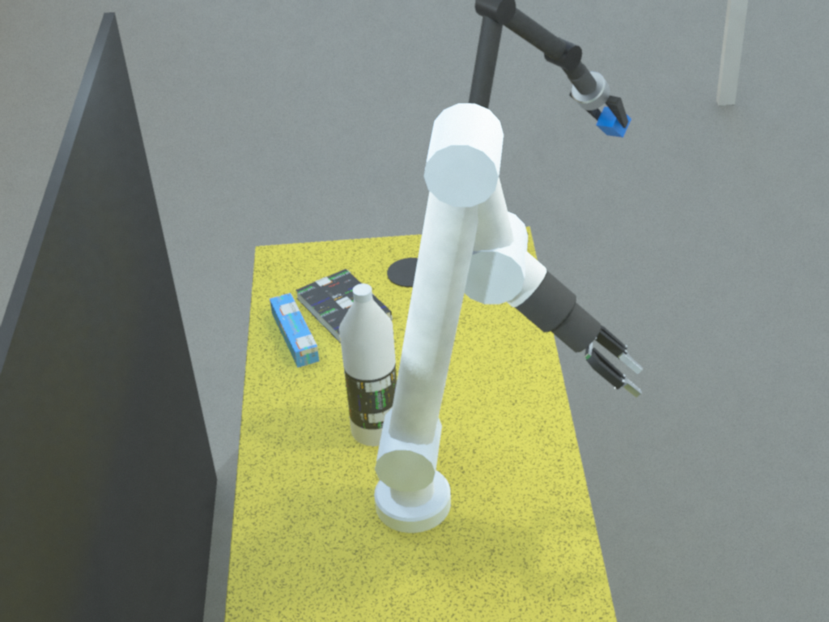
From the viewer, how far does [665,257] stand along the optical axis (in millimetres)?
3691

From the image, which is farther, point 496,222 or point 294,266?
point 294,266

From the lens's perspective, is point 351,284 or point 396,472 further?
point 351,284

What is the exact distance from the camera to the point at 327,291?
244.8cm

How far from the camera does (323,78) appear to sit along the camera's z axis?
467.8cm

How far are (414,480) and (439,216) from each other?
1.605 ft

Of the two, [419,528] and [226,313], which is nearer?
[419,528]

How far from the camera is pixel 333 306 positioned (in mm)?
2408

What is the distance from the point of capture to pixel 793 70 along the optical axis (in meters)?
4.54

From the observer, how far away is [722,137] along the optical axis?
4.21 metres

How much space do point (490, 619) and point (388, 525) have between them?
24.2cm

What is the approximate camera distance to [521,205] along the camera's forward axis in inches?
155.40

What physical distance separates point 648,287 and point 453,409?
1537 mm

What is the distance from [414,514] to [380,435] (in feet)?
0.66

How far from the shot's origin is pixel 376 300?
241.5 centimetres

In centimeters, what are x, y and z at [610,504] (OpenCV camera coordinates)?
(46.9, 46.3, 294.3)

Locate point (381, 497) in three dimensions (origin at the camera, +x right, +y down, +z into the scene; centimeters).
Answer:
(-5.3, 30.3, 199.4)
